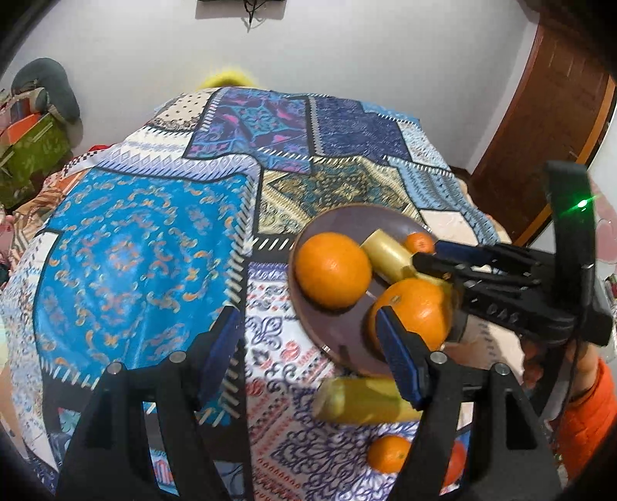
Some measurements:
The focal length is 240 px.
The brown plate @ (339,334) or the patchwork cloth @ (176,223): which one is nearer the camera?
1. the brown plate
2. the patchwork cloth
1.
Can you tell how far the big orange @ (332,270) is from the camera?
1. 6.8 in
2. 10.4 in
1.
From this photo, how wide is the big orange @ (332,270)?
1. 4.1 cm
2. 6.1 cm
2.
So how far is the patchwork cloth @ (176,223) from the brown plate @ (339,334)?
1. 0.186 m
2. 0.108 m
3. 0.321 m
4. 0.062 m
1.
